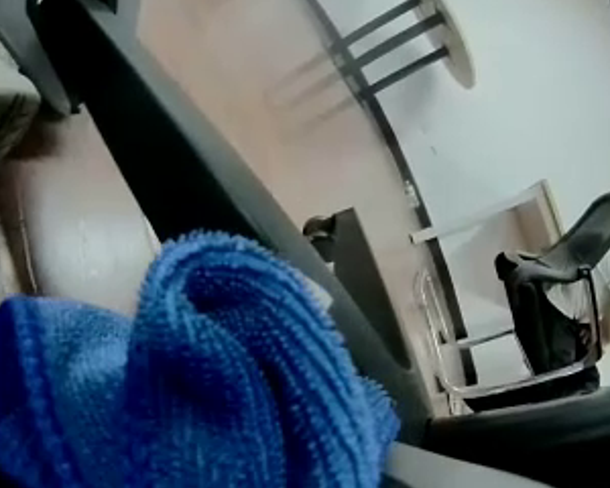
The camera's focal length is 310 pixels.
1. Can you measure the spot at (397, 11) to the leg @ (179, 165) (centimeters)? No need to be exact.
270cm
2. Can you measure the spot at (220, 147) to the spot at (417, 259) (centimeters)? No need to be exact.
168cm
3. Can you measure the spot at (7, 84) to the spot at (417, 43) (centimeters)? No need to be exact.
275cm
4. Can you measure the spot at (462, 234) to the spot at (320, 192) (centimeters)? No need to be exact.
206cm
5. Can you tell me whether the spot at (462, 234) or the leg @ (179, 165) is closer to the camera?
the leg @ (179, 165)
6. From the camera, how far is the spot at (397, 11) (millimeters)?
2050mm
